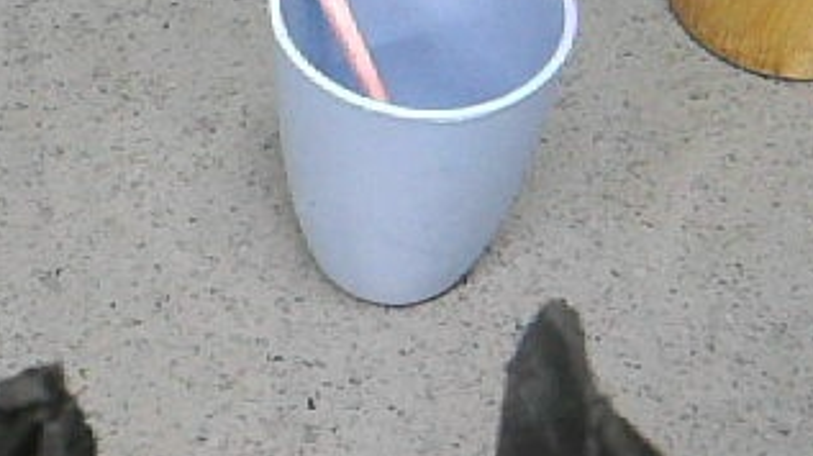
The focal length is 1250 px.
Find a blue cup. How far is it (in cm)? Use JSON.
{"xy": [403, 183], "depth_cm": 31.8}
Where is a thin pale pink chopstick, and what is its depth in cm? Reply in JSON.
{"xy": [357, 52], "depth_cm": 34.0}
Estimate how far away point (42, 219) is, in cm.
40.4
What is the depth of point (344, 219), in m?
0.344
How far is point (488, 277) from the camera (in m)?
0.393
